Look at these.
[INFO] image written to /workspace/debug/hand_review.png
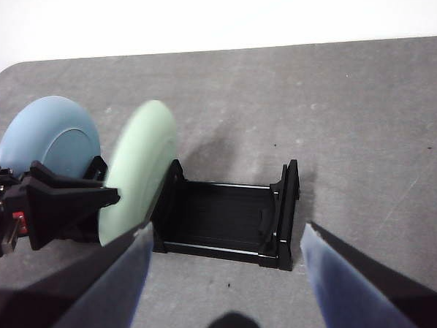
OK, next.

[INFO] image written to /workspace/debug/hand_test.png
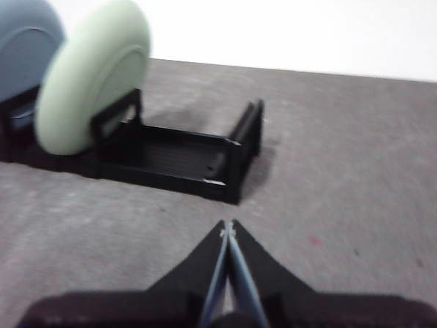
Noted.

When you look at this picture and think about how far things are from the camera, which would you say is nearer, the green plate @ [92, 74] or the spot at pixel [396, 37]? Comparing how far the green plate @ [92, 74] and the spot at pixel [396, 37] are from the camera, the nearer is the green plate @ [92, 74].
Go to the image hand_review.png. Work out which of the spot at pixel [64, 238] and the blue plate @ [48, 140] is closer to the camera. The spot at pixel [64, 238] and the blue plate @ [48, 140] differ in depth, and the closer of them is the blue plate @ [48, 140].
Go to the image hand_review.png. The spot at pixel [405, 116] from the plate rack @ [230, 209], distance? The actual distance between the spot at pixel [405, 116] and the plate rack @ [230, 209] is close to 316mm.
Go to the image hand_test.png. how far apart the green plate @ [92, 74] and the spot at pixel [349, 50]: The straight-line distance between the green plate @ [92, 74] and the spot at pixel [349, 50] is 572mm.
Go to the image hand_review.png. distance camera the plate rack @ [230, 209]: The estimated depth of the plate rack @ [230, 209] from the camera is 478mm.
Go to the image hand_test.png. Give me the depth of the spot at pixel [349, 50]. Seen from the camera, the spot at pixel [349, 50] lies at a depth of 701mm.
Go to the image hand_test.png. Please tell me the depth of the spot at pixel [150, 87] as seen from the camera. Seen from the camera, the spot at pixel [150, 87] lies at a depth of 662mm.
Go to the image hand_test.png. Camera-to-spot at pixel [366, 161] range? Seen from the camera, the spot at pixel [366, 161] lies at a depth of 425mm.
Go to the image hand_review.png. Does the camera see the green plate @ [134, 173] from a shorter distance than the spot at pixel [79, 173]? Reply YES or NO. YES
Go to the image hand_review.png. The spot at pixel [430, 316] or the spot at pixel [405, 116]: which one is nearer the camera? Of the spot at pixel [430, 316] and the spot at pixel [405, 116], nearest the camera position is the spot at pixel [430, 316].
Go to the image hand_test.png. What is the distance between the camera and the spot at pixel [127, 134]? The photo places the spot at pixel [127, 134] at a depth of 456mm.
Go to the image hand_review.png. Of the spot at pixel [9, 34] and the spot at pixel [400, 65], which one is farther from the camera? Comparing the spot at pixel [9, 34] and the spot at pixel [400, 65], the more distant object is the spot at pixel [9, 34].
